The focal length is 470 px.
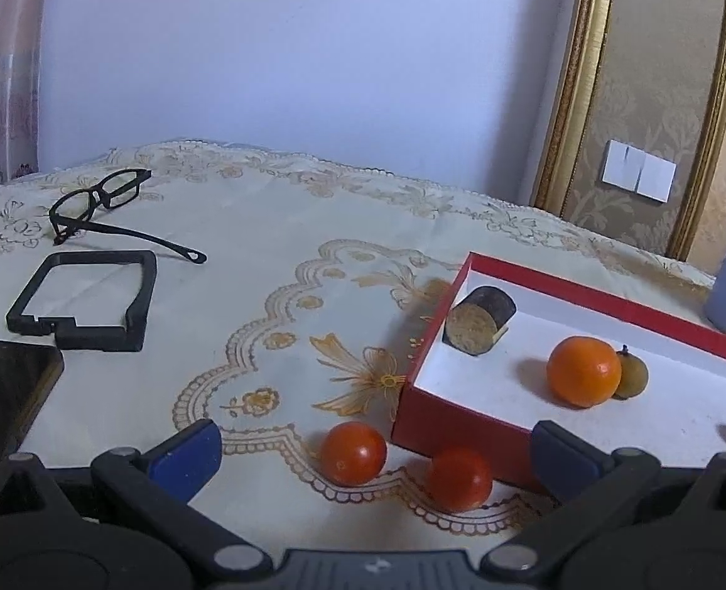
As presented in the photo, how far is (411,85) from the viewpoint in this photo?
0.887 meters

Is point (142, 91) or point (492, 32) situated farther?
point (142, 91)

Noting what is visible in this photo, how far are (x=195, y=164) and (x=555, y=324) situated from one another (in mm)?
492

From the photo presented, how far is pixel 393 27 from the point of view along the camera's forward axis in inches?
32.99

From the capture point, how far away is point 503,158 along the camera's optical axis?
0.935m

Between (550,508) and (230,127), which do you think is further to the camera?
(230,127)

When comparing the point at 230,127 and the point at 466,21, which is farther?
the point at 230,127

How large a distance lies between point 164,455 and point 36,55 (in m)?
1.268

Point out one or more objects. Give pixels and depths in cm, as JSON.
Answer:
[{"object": "red box", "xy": [629, 305], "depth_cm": 31.7}]

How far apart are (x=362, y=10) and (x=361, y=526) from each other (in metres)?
0.940

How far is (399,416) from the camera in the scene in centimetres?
19.6

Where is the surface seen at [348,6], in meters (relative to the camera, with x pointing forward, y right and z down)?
(0.824, -0.032, -0.587)

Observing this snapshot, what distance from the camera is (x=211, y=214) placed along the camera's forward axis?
0.428m

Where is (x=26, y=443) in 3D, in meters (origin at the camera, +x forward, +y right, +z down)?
(0.156, -0.146, 0.062)

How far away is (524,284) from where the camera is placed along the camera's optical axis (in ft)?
1.108

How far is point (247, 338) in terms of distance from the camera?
257 millimetres

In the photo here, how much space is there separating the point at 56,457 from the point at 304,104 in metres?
0.891

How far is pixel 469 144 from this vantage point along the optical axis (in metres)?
0.929
